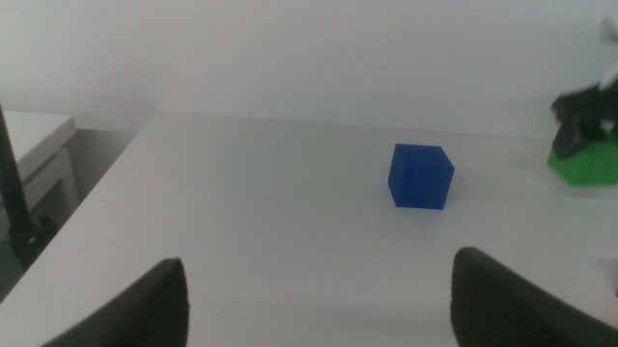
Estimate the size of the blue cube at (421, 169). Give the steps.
True size ≈ 6.7 cm
Edges: (419, 208), (423, 145)
Size in pixels = √((423 - 419)² + (208 - 145)²) = 63 px
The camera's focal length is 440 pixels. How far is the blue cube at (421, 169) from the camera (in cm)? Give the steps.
Distance from the camera = focal length · true size / size in pixels = 440 · 6.7 / 63 = 46.8 cm
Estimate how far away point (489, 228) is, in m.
0.439
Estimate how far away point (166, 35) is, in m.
0.594
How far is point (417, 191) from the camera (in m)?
0.450
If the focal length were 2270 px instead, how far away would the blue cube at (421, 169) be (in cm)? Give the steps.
Distance from the camera = focal length · true size / size in pixels = 2270 · 6.7 / 63 = 241.4 cm
